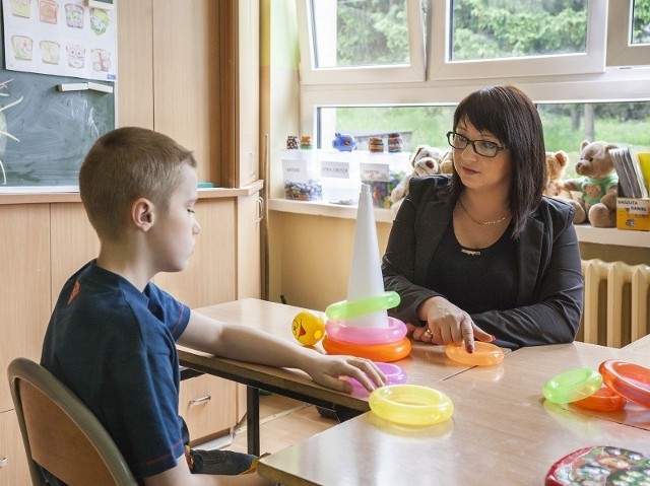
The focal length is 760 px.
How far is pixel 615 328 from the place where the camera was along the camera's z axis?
2.50 metres

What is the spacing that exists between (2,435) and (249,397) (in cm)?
92

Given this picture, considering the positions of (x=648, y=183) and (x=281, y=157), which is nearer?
(x=648, y=183)

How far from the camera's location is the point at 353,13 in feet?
11.5

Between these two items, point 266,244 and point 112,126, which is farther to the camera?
point 266,244

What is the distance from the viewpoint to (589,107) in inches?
109

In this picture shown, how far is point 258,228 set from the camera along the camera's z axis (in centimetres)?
336

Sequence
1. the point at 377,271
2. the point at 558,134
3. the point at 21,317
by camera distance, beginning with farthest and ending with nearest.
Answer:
the point at 558,134 → the point at 21,317 → the point at 377,271

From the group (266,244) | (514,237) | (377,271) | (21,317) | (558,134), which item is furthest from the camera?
(266,244)

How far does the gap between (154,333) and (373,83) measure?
2.41 m

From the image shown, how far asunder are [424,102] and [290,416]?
1479 millimetres

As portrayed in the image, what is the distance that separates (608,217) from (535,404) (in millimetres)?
1423

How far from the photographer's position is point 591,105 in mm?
2762

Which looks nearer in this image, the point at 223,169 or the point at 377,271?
the point at 377,271

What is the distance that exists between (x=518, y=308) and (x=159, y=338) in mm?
965

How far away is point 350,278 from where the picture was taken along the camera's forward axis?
64.6 inches

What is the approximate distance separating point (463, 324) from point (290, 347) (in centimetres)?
38

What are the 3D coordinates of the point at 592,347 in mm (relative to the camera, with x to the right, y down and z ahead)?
(610, 239, 1730)

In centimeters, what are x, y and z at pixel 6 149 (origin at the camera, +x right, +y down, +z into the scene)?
(-102, -30, 243)

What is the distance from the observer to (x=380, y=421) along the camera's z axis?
1238mm

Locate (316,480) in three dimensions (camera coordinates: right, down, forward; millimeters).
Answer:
(-11, 315, 1007)

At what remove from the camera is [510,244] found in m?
1.95

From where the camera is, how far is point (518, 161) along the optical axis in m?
1.97
